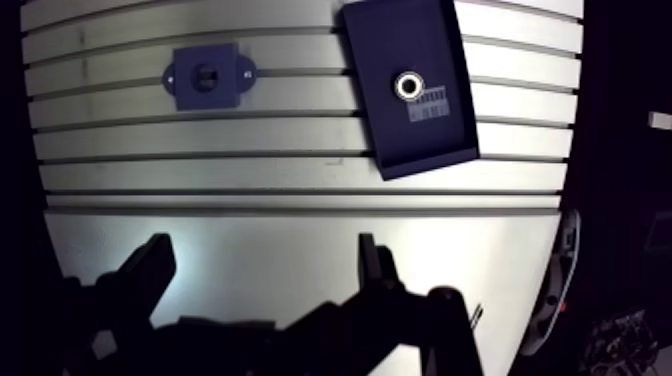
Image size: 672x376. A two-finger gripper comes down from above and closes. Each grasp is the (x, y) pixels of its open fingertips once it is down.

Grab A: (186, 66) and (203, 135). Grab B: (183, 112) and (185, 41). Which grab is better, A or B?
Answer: B

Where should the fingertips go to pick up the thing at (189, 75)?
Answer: [[206, 39], [210, 112]]

